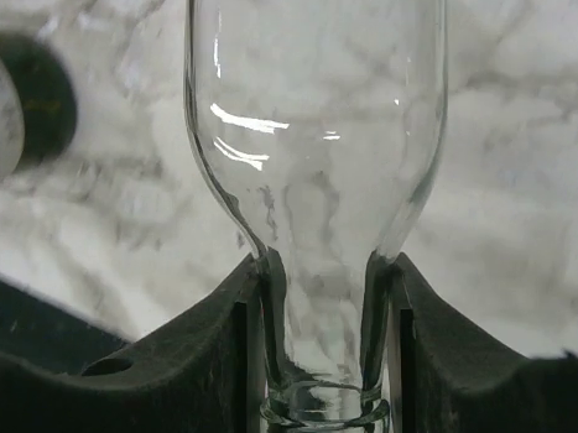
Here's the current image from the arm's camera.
- What's the z-distance of point (530, 335) from the camera in mm? A rough figure will do.
- Approx. 220mm
- For the log: distance between point (183, 108) and point (170, 95) in mm? A rough figure will do.
- Approx. 9mm
- Point (172, 240) — depth in mm? A rough figure will do.
- Approx. 293mm
